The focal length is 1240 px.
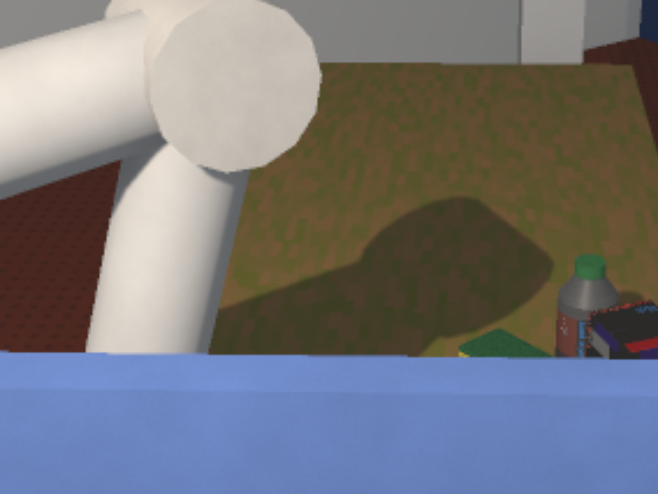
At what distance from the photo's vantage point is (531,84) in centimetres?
202.1

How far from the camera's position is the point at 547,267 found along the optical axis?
144.2 cm

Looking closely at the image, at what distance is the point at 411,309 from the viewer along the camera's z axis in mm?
1369

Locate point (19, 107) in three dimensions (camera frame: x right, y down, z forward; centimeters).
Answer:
(-17.2, -7.7, 73.2)

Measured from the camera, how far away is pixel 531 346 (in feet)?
4.043

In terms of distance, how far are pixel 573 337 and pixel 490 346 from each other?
3.47 inches

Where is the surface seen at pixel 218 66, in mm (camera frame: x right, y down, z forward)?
(-64, -106, 757)

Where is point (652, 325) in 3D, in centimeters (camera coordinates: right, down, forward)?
(28.2, 6.8, 106.7)

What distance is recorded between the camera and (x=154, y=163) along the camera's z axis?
0.799 metres

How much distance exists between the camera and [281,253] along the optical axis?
150.9cm

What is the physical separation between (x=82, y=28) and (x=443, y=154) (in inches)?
41.10

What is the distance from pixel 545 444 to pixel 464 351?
887 millimetres

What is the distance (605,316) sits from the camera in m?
1.086

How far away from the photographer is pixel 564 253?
1.472 meters

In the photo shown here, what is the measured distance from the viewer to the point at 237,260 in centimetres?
149.8
